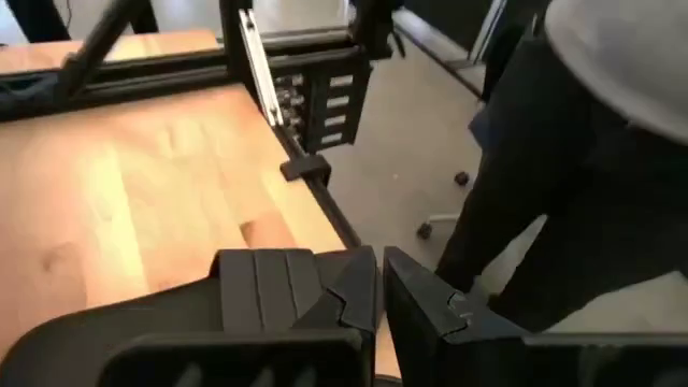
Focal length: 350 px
Which one is closer to the lens, the spot at pixel (x=71, y=229) or the spot at pixel (x=326, y=59), in this image? Answer in a sentence.
Answer: Checking the spot at pixel (x=71, y=229) against the spot at pixel (x=326, y=59), the one with less depth is the spot at pixel (x=71, y=229).
What's the camera depth reading for the spot at pixel (x=86, y=217) (mm)? Answer in a sentence.
Answer: The spot at pixel (x=86, y=217) has a depth from the camera of 340 mm.
Which is closer to where the photo was taken from, the spot at pixel (x=564, y=118) or the spot at pixel (x=1, y=226)? Answer in a sentence.
Answer: Between the spot at pixel (x=564, y=118) and the spot at pixel (x=1, y=226), the lens is nearest to the spot at pixel (x=1, y=226).
How far back from the lens is the spot at pixel (x=516, y=315) (mm)? Answer in a sentence.
Answer: From where the picture was taken, the spot at pixel (x=516, y=315) is about 773 mm away.
